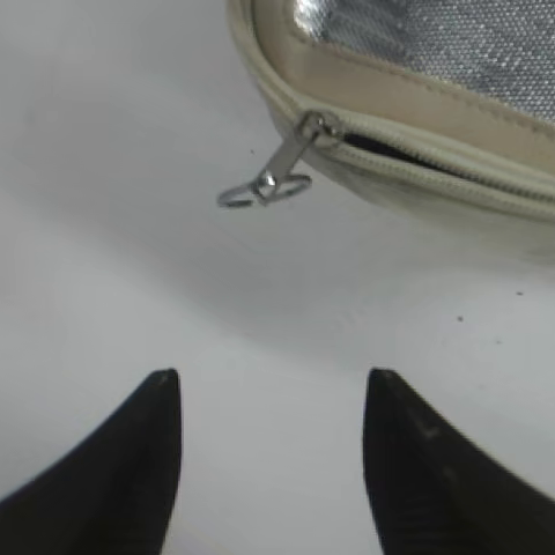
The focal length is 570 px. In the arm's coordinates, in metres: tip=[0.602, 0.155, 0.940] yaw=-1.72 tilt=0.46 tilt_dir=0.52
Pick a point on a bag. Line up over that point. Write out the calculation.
Bag: at (486, 104)
Where the gripper would land: (364, 328)
Gap right in the picture ≈ 0.044 m
Gap up in the picture ≈ 0.071 m
Picture right, in the arm's axes = (cos(yaw), sin(yaw)) = (cos(-1.72), sin(-1.72)) = (-0.149, -0.989)
Picture up, in the arm's axes = (-sin(yaw), cos(yaw)) = (0.989, -0.149)
Move = gap right × picture right + gap up × picture up = 0.044 × (-0.149, -0.989) + 0.071 × (0.989, -0.149) = (0.064, -0.054) m
Target = tip + move = (0.602, 0.155) + (0.064, -0.054) = (0.666, 0.101) m
Length of the move = √(0.064² + (-0.054)²) = 0.084 m
Lined up to begin with (within 0.02 m)? 0.084 ≥ 0.02, so no
